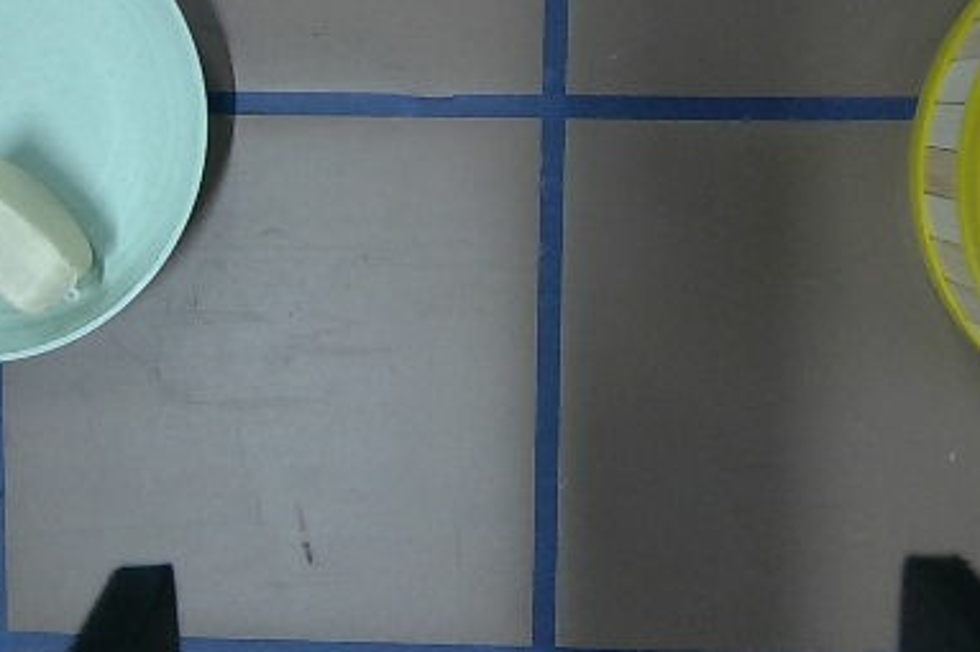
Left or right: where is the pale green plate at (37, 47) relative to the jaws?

left

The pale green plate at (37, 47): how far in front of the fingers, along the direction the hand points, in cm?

35.0

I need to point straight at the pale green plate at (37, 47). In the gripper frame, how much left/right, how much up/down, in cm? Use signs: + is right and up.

-18.3, 7.1

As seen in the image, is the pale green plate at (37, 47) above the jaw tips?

yes

